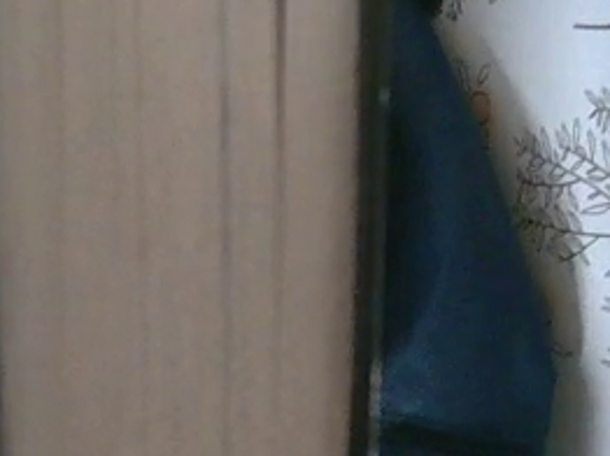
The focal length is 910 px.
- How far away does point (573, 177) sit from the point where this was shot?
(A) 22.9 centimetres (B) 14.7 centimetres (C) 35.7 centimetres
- A
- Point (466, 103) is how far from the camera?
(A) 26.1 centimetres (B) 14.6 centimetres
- A
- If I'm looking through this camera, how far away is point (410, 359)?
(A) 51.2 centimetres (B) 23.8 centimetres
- B
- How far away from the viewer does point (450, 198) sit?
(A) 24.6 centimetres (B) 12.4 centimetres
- A
